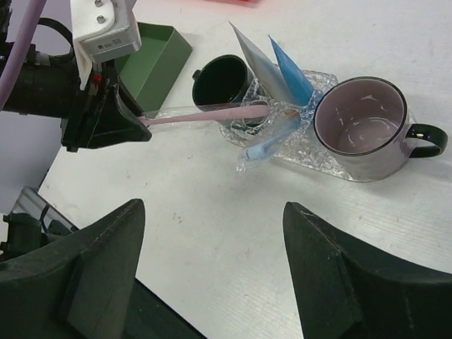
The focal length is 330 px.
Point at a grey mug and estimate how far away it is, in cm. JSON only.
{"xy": [363, 124], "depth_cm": 39.6}
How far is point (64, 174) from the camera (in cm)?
75.3
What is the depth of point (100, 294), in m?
0.10
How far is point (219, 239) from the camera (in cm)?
47.1
